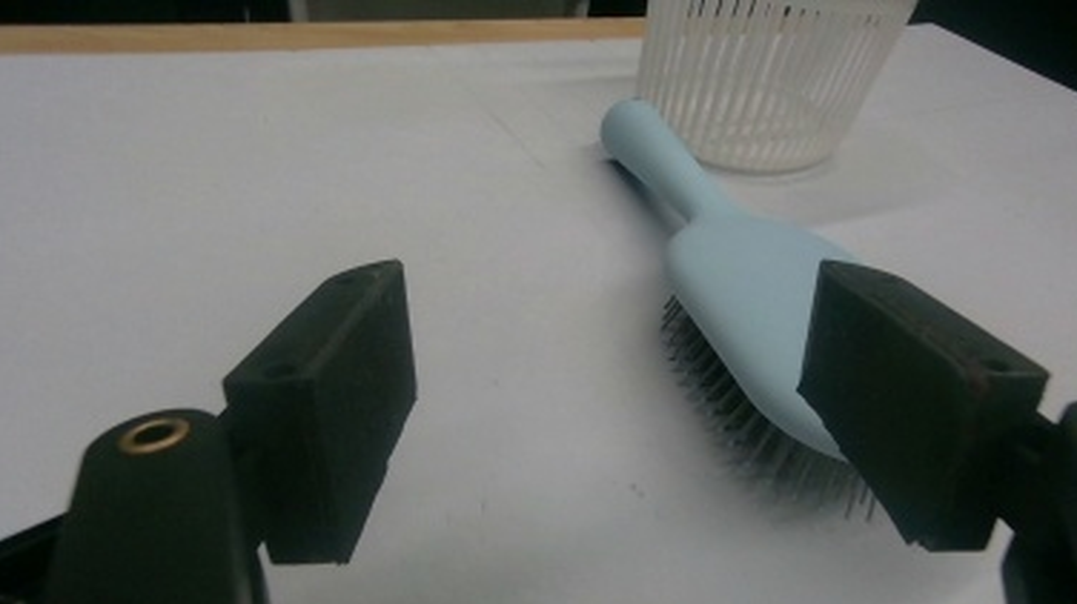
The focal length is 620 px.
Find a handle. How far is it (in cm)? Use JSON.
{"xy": [643, 144], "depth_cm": 27.5}
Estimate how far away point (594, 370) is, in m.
0.204
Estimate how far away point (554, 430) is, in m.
0.183
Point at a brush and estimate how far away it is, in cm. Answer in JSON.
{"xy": [746, 259], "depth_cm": 19.9}
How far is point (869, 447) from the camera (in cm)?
9.4
